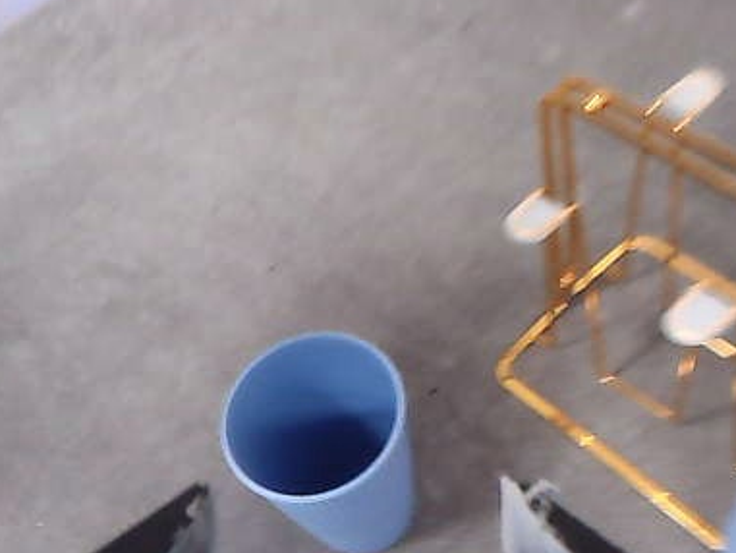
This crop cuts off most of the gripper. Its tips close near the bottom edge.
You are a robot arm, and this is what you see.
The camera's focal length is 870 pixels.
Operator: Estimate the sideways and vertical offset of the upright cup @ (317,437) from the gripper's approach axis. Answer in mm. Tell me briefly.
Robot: You'd move 30 millimetres left and 141 millimetres down.
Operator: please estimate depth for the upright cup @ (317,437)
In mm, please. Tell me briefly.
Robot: The camera is 453 millimetres from the upright cup @ (317,437).
